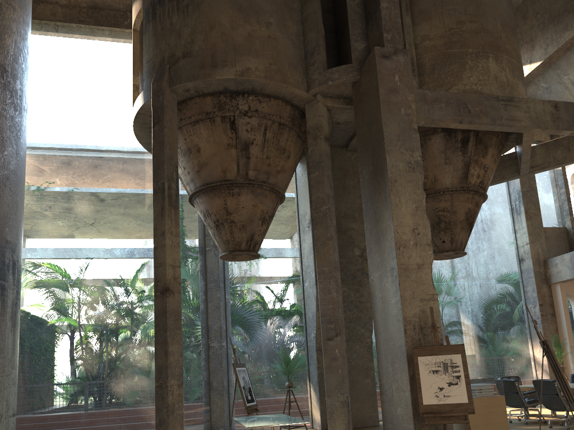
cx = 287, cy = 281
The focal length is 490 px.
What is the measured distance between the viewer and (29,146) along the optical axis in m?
43.9

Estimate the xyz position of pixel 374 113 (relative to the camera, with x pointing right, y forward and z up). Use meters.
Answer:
(1.45, 8.15, 2.77)

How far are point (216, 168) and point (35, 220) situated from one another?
42.4m

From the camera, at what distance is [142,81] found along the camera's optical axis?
10.7 meters

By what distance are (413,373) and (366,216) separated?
9.45ft

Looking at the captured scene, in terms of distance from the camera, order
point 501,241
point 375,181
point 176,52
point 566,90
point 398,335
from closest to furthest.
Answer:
point 398,335
point 375,181
point 176,52
point 566,90
point 501,241

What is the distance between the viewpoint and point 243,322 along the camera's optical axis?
140 ft

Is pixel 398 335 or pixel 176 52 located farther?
pixel 176 52

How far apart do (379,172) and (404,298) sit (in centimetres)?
215

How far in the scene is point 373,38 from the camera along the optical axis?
8.58 metres

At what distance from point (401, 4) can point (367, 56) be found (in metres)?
1.94

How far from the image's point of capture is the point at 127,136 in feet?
85.4

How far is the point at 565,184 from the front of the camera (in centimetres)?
1489

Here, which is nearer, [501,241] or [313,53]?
[313,53]

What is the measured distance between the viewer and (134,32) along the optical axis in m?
10.2

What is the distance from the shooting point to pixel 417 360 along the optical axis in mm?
6874

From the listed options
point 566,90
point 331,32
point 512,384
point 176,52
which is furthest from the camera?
point 566,90

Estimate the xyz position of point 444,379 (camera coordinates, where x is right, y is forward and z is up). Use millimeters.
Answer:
(2140, 6681, -1335)

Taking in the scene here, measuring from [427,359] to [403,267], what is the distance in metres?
1.43

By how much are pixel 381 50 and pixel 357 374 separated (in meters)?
6.54

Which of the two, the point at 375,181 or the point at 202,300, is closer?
the point at 375,181

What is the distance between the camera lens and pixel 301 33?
9.30 m

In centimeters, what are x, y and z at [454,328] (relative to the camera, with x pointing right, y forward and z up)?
(1811, 5315, -506)
